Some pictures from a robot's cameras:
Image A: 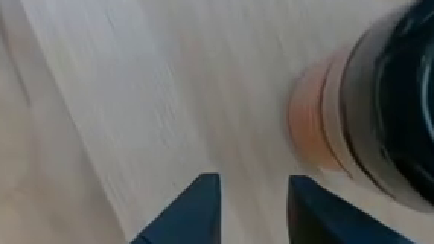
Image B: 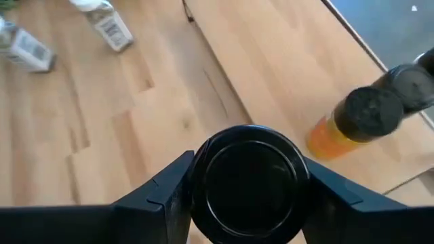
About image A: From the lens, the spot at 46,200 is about 22.5 cm away.
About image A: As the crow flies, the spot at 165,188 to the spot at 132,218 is 1.7 cm.
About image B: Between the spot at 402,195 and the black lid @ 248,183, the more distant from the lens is the spot at 402,195.
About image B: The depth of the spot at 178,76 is 38.2 cm.
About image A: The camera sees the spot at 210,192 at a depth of 9.4 cm.
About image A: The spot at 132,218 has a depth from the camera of 18.2 cm.
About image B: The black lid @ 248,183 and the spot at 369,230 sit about 3.8 cm from each other.
